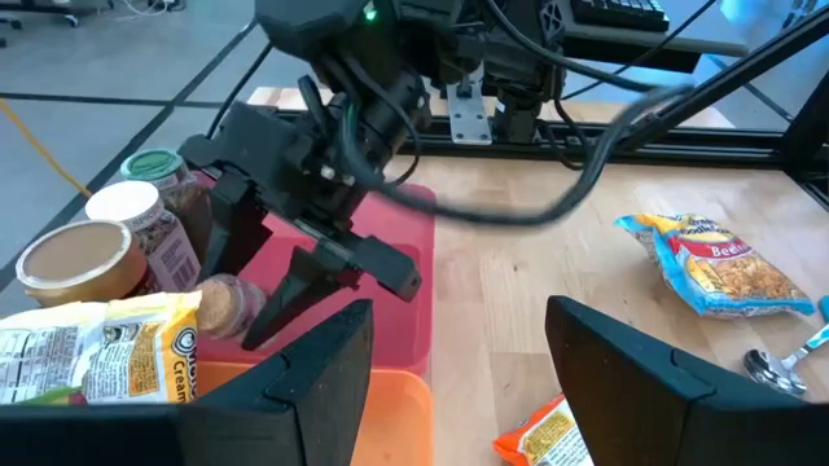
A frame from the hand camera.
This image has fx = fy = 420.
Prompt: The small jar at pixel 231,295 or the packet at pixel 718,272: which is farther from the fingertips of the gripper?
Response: packet

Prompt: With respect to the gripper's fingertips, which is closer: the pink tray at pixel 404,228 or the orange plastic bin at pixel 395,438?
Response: orange plastic bin

